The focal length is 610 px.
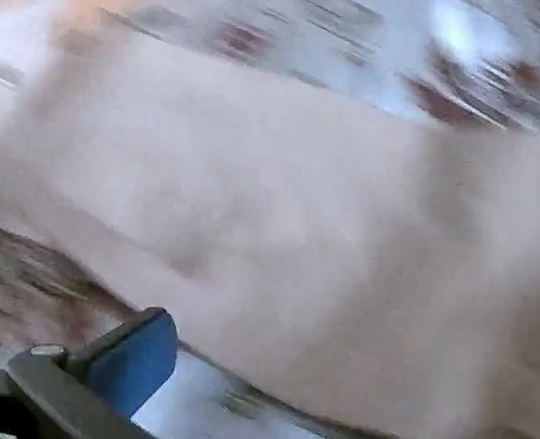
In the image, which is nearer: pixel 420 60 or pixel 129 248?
pixel 129 248

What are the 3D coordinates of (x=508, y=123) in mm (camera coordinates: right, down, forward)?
(177, -71, 426)

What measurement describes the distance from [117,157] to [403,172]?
172 mm

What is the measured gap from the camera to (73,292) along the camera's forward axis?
0.865ft

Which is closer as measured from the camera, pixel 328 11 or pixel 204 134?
pixel 204 134

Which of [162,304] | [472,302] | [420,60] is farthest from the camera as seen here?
[420,60]

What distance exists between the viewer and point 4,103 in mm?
346

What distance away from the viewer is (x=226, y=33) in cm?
40.7

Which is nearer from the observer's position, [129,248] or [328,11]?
[129,248]

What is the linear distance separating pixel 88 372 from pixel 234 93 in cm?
28.9

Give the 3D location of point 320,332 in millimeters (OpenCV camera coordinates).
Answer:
(24, 56, 296)

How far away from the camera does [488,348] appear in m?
0.310

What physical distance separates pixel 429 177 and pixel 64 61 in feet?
0.824

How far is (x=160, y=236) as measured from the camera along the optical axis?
0.301 meters

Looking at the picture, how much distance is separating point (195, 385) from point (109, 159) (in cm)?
13.5

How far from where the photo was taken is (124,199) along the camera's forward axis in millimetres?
310

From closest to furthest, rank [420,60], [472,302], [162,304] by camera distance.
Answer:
[162,304]
[472,302]
[420,60]

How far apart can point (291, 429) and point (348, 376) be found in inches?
1.49

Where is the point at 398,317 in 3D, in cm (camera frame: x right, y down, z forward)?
(6.4, 5.0, 30.1)

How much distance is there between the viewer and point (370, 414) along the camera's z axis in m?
0.271

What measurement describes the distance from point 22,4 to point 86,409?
0.342 m

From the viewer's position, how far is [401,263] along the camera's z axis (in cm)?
32.5

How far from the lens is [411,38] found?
0.413 metres
